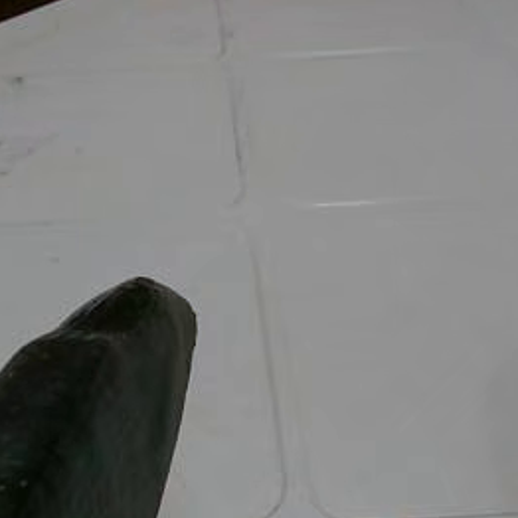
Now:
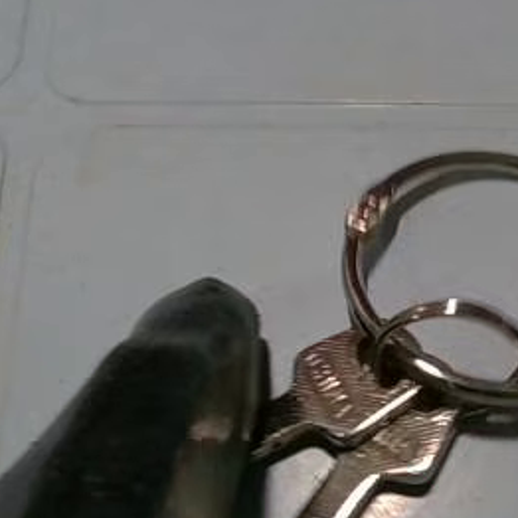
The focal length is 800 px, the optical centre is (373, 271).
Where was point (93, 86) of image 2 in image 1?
[356, 507]
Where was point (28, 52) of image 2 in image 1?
[292, 479]
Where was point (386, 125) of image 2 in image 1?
out of view
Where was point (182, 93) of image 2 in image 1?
[433, 510]
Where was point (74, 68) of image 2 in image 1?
[334, 491]
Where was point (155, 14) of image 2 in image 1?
[388, 438]
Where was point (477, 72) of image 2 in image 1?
out of view
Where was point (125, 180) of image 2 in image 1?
out of view
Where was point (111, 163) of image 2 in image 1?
out of view
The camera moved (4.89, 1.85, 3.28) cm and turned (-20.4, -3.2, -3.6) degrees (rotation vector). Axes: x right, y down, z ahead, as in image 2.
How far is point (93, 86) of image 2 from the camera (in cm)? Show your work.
Same point in image 1: (356, 507)
Lens distortion: small
With the camera's turn undone = (356, 507) rotated by (20.4, 3.2, 3.6) degrees = (396, 216)
Parallax in x = 396 - 93 = 303 px
Pixels from centre = 396 - 373 = 23 px
Depth = (focal length · move right - pixels from centre · move ahead) / parallax = (800 · 4.89 - 23 · 3.28) / 303 = (3912 - 75.44) / 303 = 3836.56 / 303 = 12.7 cm
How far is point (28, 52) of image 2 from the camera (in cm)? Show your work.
Same point in image 1: (292, 479)
Lens distortion: small
With the camera's turn undone = (292, 479) rotated by (20.4, 3.2, 3.6) degrees = (335, 185)
Parallax in x = 335 - 28 = 307 px
Pixels from centre = 335 - 373 = -38 px
Depth = (focal length · move right - pixels from centre · move ahead) / parallax = (800 · 4.89 - (-38) · 3.28) / 307 = (3912 - (-124.64)) / 307 = 4036.64 / 307 = 13.1 cm
